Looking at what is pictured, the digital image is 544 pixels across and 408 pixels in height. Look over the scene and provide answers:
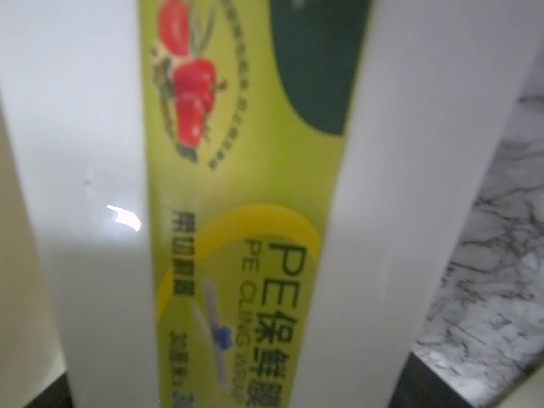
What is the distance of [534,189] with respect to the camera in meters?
0.08

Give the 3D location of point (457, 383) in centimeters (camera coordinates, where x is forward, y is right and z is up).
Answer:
(11.0, 7.3, -6.6)

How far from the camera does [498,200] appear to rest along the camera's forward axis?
0.08 m

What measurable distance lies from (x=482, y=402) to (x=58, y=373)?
0.17 metres

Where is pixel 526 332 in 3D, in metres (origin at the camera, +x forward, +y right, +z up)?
(0.102, 0.091, -0.043)

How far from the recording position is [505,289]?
3.73 inches

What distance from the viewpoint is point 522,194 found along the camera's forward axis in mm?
82

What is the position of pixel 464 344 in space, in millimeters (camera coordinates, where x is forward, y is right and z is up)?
(103, 71, -49)

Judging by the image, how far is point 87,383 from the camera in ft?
0.19

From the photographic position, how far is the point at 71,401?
62mm

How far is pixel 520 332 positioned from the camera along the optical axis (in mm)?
102

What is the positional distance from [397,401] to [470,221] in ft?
0.18

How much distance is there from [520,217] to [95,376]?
12.3 cm

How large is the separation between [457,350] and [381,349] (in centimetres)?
6.7

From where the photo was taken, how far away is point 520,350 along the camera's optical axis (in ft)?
0.34

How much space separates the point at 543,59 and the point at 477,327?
0.08 m

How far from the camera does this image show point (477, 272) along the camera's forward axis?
92 mm

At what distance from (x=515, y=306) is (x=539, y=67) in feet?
0.24
